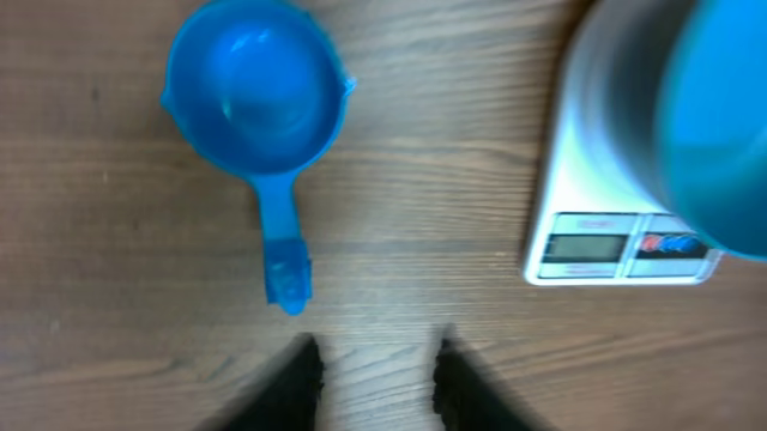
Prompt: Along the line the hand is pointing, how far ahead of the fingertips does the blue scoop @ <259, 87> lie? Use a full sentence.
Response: Along the tool axis, the blue scoop @ <259, 87> sits beyond the tool tip by 17.5 centimetres.

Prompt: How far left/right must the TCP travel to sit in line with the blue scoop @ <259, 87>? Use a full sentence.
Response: To line the gripper up with the blue scoop @ <259, 87>, it needs to move 7.6 centimetres to the left.

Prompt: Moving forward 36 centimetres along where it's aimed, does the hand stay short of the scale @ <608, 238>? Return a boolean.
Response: false

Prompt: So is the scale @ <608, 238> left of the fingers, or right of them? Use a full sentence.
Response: To bring the tool in line with the scale @ <608, 238>, nudge it right.

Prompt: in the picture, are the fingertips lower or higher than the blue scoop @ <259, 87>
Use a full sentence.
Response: The fingertips are lower in the picture.

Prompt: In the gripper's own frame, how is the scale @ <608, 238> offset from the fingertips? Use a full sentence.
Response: You'd move 16.2 centimetres to the right, 6.6 centimetres down and 17.5 centimetres forward.

